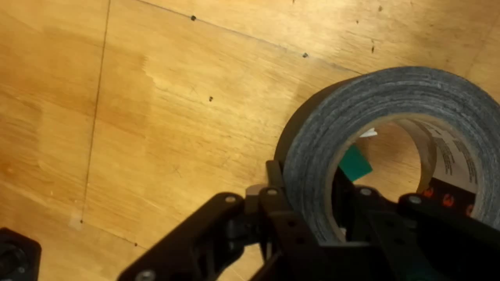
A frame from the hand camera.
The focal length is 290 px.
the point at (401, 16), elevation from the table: 0.0 centimetres
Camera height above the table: 31.0 centimetres
